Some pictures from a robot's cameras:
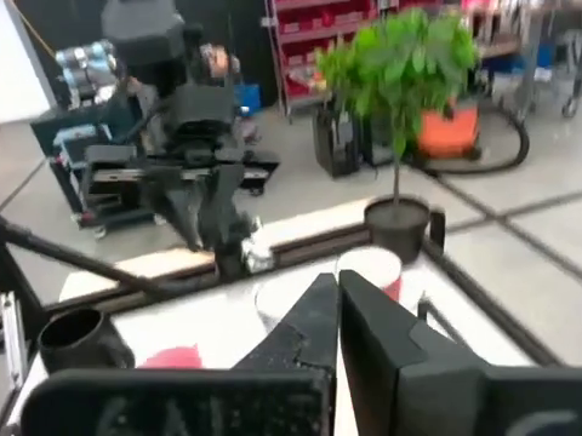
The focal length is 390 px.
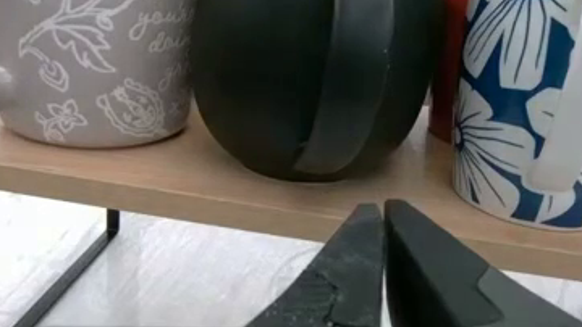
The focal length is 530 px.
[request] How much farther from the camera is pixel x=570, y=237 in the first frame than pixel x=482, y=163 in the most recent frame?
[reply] 1.85 m
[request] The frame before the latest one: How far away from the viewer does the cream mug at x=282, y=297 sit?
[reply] 0.54 m
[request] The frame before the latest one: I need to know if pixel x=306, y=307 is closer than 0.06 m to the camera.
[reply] No
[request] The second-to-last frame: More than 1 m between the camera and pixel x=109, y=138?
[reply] Yes
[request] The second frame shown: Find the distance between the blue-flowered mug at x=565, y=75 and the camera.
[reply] 0.17 m
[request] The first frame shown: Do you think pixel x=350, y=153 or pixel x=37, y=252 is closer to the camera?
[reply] Pixel x=37, y=252
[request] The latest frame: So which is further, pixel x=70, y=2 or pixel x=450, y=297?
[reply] Pixel x=70, y=2
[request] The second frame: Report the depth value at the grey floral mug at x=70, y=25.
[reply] 0.19 m
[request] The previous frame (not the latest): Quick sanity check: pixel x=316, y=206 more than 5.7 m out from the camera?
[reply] No
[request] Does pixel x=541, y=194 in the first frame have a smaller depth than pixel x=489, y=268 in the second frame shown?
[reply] No
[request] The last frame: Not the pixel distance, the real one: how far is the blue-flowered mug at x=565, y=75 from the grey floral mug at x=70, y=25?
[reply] 0.18 m
